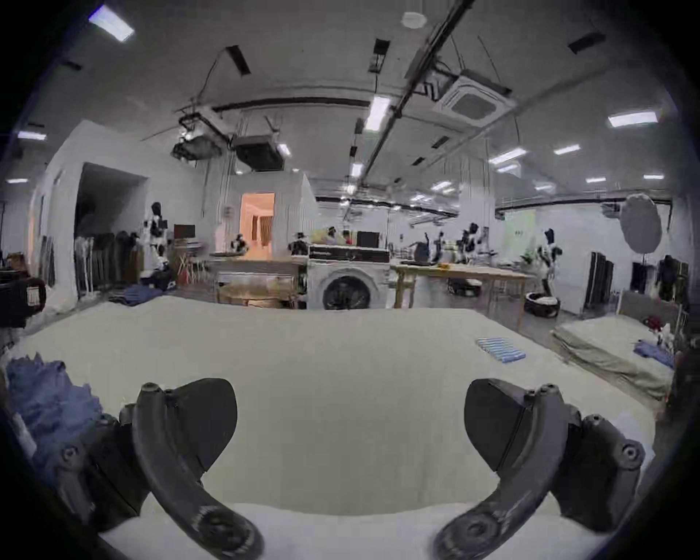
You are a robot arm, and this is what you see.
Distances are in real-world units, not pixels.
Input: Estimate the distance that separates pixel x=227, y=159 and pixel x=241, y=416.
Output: Approx. 704 centimeters.
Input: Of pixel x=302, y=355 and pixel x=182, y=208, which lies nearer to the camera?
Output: Pixel x=302, y=355.
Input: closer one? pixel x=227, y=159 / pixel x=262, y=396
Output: Pixel x=262, y=396.
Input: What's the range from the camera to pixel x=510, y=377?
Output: Approx. 42 centimeters.
